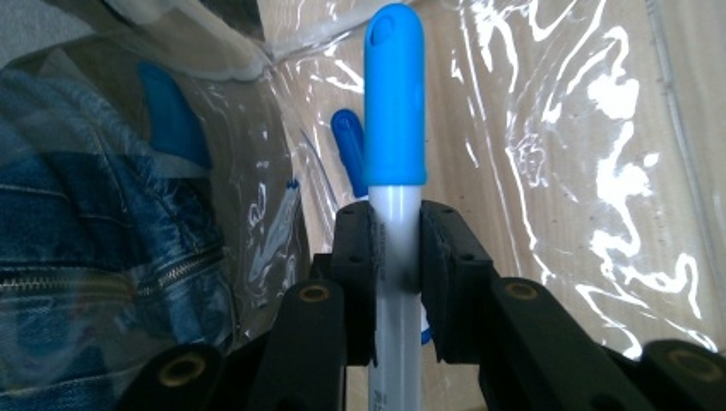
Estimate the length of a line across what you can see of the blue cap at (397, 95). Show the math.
Real size ~ 1.7 cm
Edge pixels: (365, 95), (423, 95)
Size in the image = 423 - 365 = 58 px
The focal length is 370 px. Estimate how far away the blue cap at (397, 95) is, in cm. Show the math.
Distance from the camera = focal length * real size / size in the image = 370 * 1.7 / 58 = 10.8 cm
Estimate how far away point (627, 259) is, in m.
0.198
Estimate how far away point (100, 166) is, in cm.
25.9
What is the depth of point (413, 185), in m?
0.110
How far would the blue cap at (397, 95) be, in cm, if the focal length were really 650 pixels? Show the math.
Distance from the camera = focal length * real size / size in the image = 650 * 1.7 / 58 = 19.1 cm
